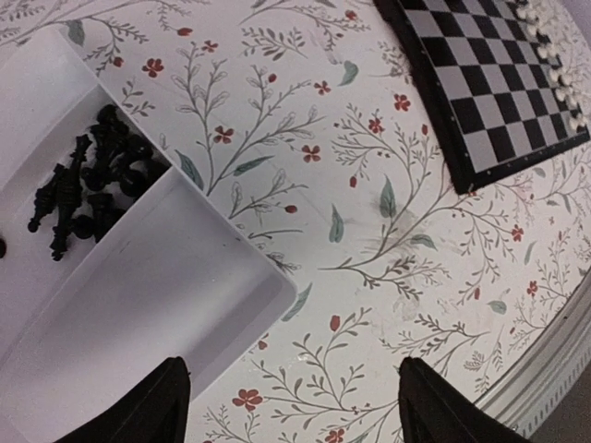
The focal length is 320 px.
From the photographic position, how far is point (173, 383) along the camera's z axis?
3.32 inches

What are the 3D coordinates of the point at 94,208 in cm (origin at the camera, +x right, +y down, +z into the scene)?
(-12.5, -0.6, 17.2)

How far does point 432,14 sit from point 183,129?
25.0 centimetres

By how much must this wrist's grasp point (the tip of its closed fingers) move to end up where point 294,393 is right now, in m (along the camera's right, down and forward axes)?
(0.000, 0.072, 0.104)

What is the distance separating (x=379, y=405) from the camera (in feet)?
0.687

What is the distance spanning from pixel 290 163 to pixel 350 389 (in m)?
0.170

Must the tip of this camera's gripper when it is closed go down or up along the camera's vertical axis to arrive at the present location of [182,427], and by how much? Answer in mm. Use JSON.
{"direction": "down", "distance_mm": 21}

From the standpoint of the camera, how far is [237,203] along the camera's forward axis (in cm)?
20.3

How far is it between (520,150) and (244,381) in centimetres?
30.9

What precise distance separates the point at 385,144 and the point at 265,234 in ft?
0.373

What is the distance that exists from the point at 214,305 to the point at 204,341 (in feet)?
0.085

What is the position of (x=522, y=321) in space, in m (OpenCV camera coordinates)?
(0.228, 0.104, 0.245)

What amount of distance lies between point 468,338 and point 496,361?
53 mm

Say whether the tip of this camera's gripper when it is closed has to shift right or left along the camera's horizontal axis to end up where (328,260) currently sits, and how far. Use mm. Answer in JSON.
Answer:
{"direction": "right", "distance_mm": 24}

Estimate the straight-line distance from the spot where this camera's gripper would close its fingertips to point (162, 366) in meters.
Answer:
0.042

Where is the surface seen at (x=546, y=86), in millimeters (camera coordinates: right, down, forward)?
(298, -154, 265)

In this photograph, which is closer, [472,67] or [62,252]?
[62,252]

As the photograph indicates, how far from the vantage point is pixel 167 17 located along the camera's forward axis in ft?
0.675

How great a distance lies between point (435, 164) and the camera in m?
0.237

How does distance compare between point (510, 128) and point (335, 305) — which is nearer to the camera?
point (335, 305)

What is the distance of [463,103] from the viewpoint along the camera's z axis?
23.1 centimetres

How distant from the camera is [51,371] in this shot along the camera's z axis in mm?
164

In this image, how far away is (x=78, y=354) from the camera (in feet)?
0.559

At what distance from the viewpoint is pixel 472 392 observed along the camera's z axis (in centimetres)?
22.7
